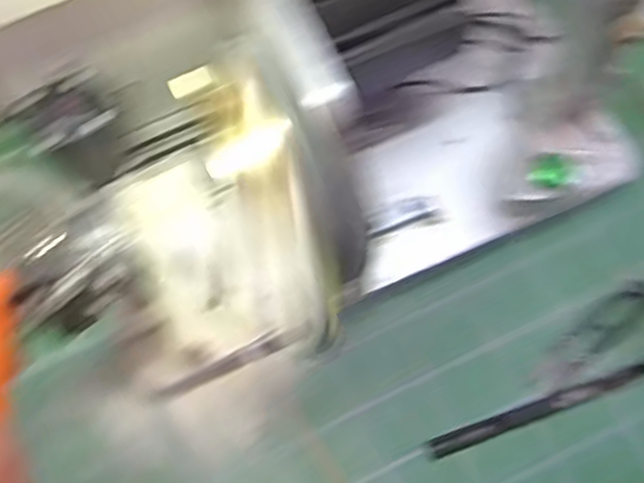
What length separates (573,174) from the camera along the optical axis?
1.465 feet

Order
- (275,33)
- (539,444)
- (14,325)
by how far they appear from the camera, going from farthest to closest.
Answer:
(539,444) > (14,325) > (275,33)

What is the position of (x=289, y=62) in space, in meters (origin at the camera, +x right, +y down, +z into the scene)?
(-0.013, -0.072, 0.301)

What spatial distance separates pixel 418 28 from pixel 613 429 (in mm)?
264

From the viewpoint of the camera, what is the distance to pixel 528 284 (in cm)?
47.2

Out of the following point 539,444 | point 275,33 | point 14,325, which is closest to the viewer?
point 275,33

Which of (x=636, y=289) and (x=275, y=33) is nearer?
(x=275, y=33)

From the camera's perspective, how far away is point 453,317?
0.48 m

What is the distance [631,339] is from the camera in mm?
459

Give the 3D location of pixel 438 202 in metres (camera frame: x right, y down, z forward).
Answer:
(0.074, -0.025, 0.471)

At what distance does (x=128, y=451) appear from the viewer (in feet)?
1.48

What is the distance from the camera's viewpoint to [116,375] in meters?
0.46

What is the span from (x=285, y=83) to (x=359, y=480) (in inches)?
9.95

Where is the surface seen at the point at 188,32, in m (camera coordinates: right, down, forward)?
(-0.082, -0.128, 0.459)

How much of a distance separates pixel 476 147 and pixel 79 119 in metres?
0.24

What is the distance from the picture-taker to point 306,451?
0.45 metres

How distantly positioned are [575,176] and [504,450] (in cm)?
17.0

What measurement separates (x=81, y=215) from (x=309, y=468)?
0.687 ft

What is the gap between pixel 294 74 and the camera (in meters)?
0.30

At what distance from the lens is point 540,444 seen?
1.453 ft

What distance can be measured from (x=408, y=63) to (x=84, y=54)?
0.686ft

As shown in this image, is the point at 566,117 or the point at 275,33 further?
the point at 566,117

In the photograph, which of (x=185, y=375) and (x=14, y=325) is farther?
(x=185, y=375)
